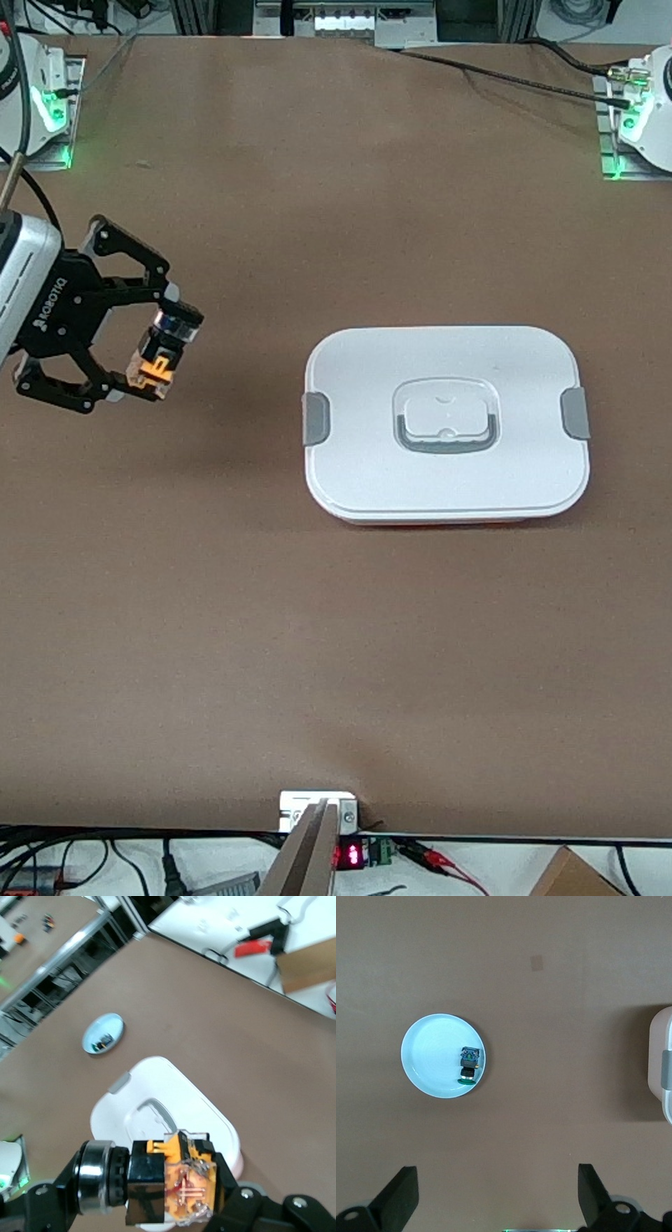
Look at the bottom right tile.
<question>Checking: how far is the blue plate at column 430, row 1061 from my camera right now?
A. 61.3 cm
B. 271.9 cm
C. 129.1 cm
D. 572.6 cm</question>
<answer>A</answer>
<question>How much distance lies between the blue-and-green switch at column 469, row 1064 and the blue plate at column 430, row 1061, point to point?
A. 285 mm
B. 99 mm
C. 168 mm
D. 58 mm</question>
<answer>B</answer>
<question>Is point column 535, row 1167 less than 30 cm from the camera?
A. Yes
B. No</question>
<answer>B</answer>
